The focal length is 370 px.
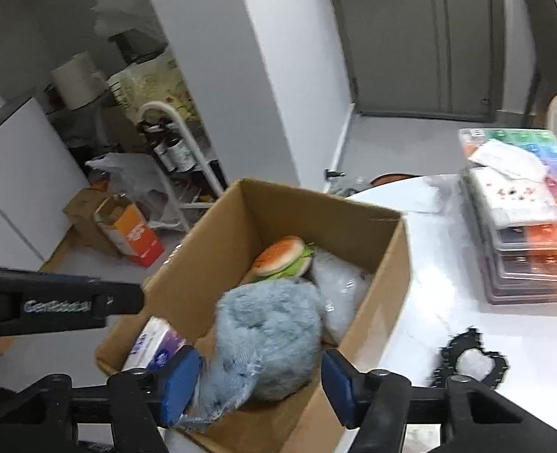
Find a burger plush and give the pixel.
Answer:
(280, 256)

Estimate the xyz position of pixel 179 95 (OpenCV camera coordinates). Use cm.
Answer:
(-28.6, -39.2, 104.1)

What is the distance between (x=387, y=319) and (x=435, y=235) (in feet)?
0.499

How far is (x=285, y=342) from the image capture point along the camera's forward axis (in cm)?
24.9

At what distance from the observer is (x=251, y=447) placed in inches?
9.96

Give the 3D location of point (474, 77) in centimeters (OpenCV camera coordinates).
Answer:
(95.2, -74.2, 154.9)

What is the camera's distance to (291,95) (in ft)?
3.502

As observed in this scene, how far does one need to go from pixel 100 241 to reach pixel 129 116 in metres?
0.640

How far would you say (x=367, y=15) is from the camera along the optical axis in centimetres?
152.4

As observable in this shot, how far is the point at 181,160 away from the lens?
114.1 centimetres

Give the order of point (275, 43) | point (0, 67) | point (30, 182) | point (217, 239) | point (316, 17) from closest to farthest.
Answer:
1. point (217, 239)
2. point (275, 43)
3. point (316, 17)
4. point (30, 182)
5. point (0, 67)

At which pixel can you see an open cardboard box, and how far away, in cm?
(379,280), 23.1 cm

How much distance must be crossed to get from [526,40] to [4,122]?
92.54 inches

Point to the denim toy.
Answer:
[226,387]

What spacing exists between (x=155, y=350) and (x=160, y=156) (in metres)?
0.985

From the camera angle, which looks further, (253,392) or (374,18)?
(374,18)

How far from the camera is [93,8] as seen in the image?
977mm

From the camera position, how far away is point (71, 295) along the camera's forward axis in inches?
4.53

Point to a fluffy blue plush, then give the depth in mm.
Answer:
[272, 330], 253 mm

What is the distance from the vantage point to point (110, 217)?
4.434 ft

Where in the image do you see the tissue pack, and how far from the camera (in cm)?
(154, 344), 25.1 cm

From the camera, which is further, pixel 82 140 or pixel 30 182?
pixel 82 140
